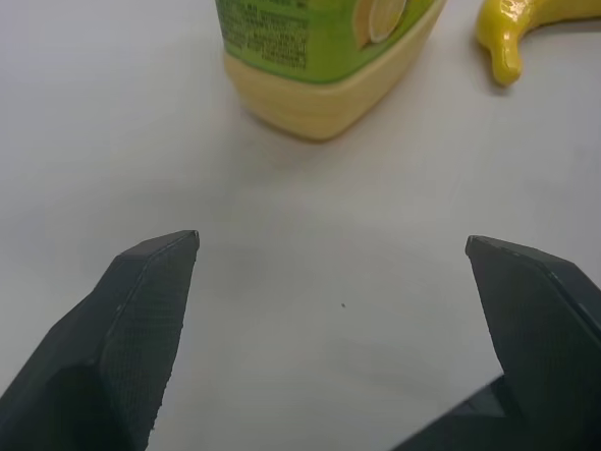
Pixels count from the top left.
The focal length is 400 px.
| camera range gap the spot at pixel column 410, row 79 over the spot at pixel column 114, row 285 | 5.3 in |
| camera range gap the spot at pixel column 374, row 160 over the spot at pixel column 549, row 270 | 4.3 in |
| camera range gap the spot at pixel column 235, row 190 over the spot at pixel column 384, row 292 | 1.1 in |
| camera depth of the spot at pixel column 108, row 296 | 2.6 in |
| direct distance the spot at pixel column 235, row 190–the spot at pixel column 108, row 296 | 4.2 in |
